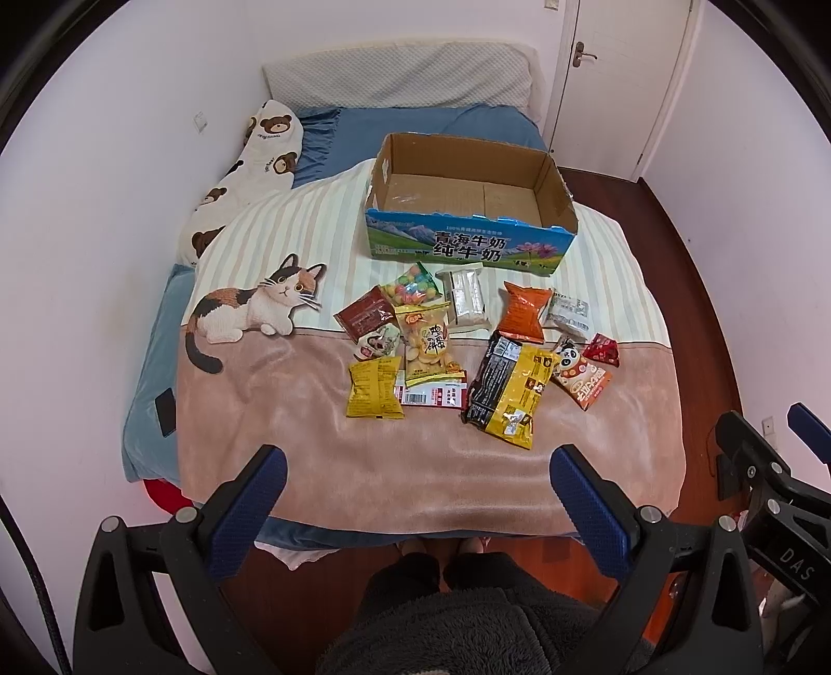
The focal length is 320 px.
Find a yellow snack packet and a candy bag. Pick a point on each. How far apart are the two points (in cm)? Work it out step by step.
Yellow snack packet: pixel (373, 378), depth: about 46.1 cm
Candy bag: pixel (520, 322), depth: about 48.3 cm
Gap in the image plane: about 24.4 cm
Depth gap = 48.3 - 46.1 = 2.2 cm
Straight-line distance = sqrt(gap in the image plane^2 + depth gap^2) = sqrt(24.4^2 + 2.2^2) = 24.5 cm
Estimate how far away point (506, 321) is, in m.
0.486
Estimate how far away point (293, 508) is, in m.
0.396
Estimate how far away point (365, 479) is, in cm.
41.3
